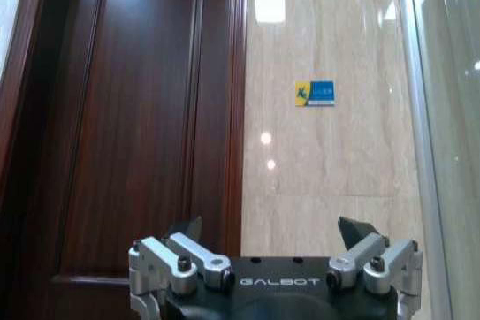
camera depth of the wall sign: 851mm
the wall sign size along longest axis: 112mm
